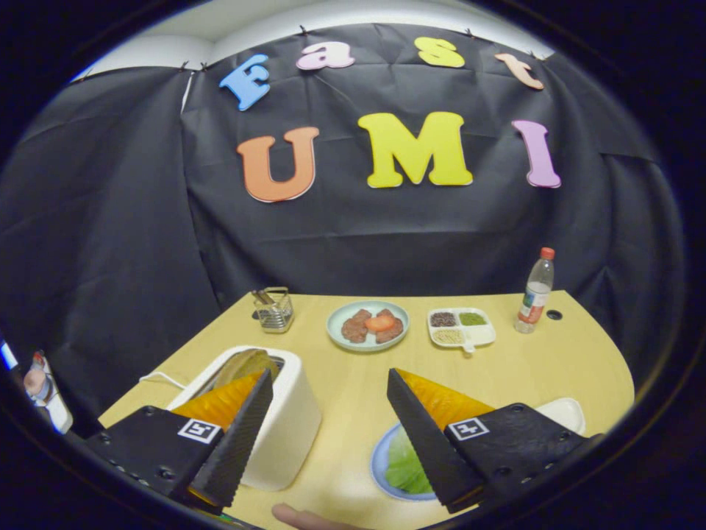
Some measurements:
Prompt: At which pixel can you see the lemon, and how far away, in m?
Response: The camera can't see the lemon from here.

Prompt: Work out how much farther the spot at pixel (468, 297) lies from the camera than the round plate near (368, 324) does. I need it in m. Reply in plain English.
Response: The gap is 0.125 m.

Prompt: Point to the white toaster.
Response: (282, 427)

